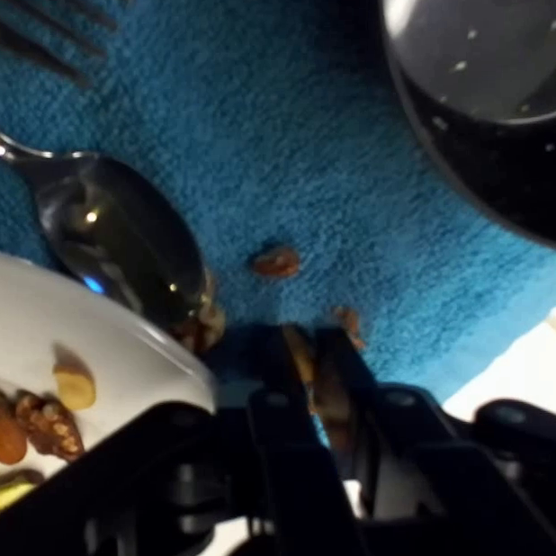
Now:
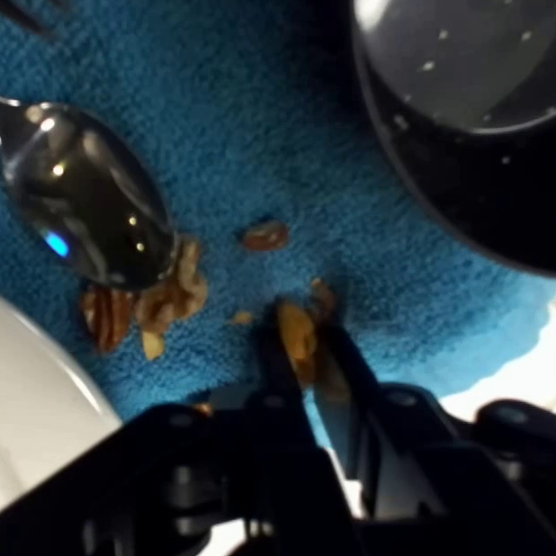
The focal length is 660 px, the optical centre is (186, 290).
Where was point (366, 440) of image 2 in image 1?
on the gripper
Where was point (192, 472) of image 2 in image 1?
on the gripper
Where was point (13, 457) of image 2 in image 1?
hidden
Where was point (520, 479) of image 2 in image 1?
on the gripper
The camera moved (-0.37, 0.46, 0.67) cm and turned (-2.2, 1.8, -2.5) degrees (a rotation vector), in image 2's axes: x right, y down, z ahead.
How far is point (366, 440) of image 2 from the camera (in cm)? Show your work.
In image 1: it moves with the camera, so can't triangulate
Estimated depth ~ 13.1 cm
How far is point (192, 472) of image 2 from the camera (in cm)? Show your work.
In image 1: it moves with the camera, so can't triangulate
Estimated depth ~ 11.6 cm
